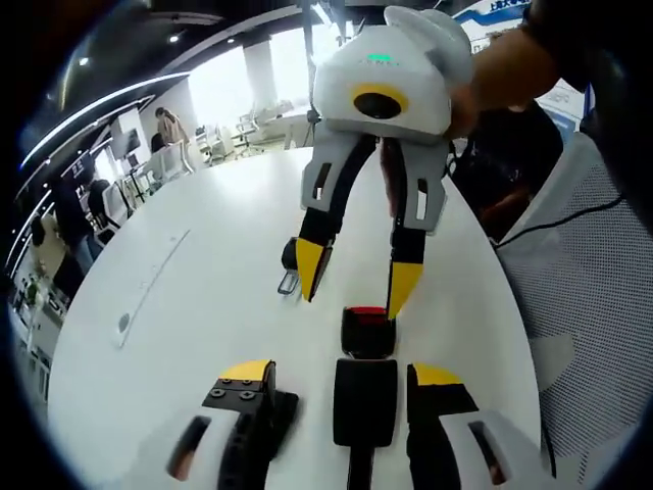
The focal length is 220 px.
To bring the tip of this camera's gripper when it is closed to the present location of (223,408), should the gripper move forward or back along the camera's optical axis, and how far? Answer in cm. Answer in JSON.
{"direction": "back", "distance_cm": 5.5}

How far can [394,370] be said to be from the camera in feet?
0.478

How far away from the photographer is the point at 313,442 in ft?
0.434

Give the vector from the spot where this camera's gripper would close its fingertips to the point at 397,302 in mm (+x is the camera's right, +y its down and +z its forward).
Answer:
(39, -29, 33)

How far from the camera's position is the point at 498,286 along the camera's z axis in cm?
21.7

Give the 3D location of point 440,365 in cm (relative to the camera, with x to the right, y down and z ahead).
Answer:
(9.5, 9.8, 16.9)

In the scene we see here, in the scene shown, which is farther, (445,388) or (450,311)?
(450,311)

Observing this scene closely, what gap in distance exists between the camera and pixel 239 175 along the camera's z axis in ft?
1.779

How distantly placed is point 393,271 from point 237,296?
0.197 m

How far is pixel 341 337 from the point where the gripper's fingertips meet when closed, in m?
0.068

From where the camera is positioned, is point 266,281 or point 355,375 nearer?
point 355,375

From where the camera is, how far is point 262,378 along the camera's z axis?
0.285ft

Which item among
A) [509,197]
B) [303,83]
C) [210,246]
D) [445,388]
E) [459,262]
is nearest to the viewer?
[445,388]

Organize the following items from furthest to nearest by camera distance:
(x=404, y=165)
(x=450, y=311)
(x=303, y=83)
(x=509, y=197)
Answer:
1. (x=303, y=83)
2. (x=509, y=197)
3. (x=450, y=311)
4. (x=404, y=165)

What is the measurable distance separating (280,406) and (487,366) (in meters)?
0.193

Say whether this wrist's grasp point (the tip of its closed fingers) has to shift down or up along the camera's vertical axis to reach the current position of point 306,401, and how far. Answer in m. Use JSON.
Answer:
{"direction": "down", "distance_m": 0.065}

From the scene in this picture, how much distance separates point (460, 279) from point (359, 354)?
0.507 ft

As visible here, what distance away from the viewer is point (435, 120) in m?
0.089

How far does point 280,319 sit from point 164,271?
0.261 metres

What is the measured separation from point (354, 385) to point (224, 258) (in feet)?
0.849

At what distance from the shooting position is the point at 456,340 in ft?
0.600

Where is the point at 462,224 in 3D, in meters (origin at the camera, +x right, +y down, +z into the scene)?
(0.199, -0.059, 0.301)

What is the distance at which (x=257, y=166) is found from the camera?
564 millimetres

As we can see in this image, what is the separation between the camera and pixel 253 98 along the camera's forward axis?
2989mm

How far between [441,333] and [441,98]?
199 millimetres

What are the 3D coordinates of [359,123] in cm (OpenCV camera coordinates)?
(1.3, -8.2, 10.9)

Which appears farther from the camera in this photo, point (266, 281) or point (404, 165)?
point (266, 281)
